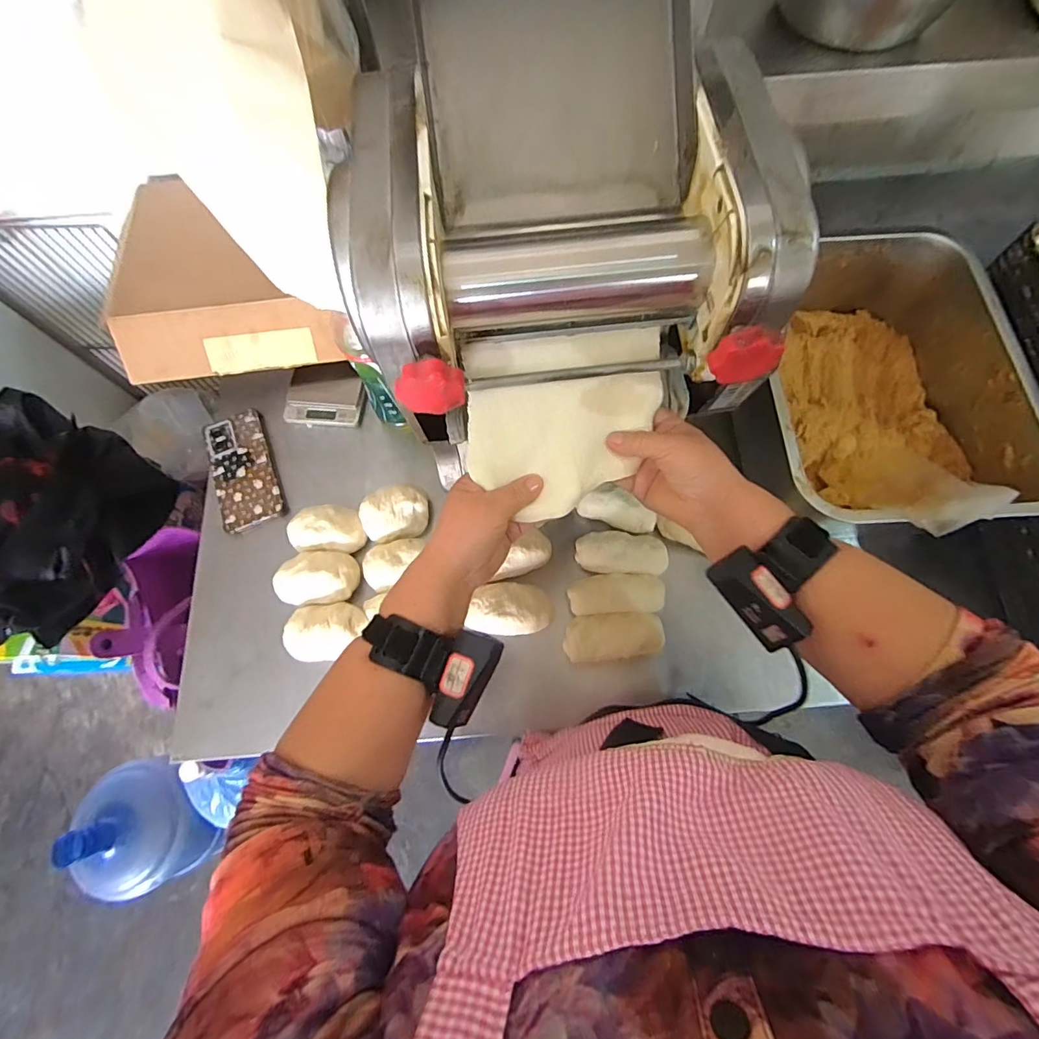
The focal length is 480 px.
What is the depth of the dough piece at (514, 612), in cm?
54.3
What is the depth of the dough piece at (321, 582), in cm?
57.0
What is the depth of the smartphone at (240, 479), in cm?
63.4
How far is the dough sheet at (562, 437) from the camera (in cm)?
39.1
